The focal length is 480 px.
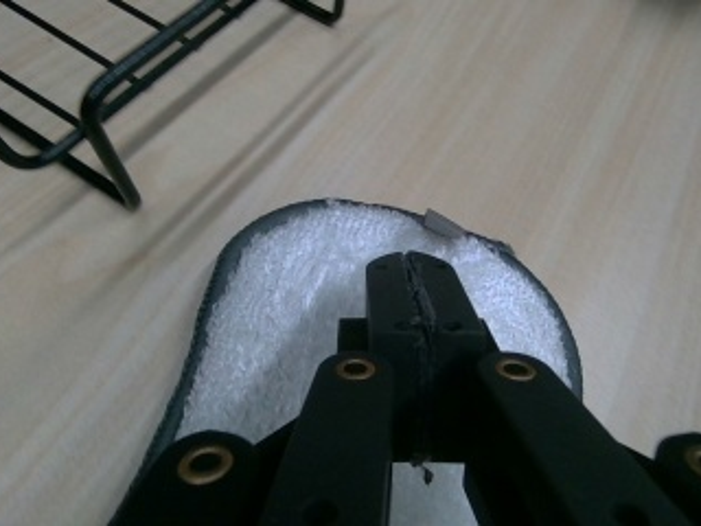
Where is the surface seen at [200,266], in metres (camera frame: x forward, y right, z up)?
(0.135, -0.042, -0.001)

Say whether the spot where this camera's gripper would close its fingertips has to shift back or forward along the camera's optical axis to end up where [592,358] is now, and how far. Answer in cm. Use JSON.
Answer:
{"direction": "forward", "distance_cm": 2.3}

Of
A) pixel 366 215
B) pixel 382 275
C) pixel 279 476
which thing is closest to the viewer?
pixel 279 476

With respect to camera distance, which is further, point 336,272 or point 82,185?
point 82,185

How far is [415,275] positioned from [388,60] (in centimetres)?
11.4

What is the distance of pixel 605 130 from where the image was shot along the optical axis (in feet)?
0.588

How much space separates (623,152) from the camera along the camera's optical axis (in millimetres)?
175

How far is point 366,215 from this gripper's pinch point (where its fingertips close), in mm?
29

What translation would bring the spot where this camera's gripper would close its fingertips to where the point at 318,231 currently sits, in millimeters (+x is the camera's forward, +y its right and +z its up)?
(12, -21, 16)

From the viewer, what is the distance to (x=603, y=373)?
0.135m

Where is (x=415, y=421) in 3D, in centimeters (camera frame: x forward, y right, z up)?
(8.1, 1.1, -2.7)

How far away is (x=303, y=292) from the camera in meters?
0.113

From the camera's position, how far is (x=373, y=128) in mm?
166

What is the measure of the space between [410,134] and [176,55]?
0.280 ft

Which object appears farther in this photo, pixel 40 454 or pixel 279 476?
pixel 40 454

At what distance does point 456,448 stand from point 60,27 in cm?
18.7

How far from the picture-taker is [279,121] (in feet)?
0.531

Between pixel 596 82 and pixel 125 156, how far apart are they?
181 millimetres

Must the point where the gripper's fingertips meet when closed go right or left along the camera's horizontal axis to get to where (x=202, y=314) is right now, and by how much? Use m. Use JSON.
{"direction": "left", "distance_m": 0.050}

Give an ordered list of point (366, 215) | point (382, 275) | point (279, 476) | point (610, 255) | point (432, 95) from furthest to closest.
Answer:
point (432, 95), point (610, 255), point (366, 215), point (382, 275), point (279, 476)

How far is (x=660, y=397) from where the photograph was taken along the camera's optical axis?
0.133m

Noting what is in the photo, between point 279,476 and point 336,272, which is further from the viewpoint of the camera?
point 336,272

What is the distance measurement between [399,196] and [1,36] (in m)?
0.145

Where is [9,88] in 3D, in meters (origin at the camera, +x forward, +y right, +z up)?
(0.154, -0.109, 0.056)

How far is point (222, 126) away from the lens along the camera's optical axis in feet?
0.518

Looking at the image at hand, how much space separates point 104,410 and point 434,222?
0.319 feet

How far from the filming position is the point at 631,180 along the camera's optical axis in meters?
0.169
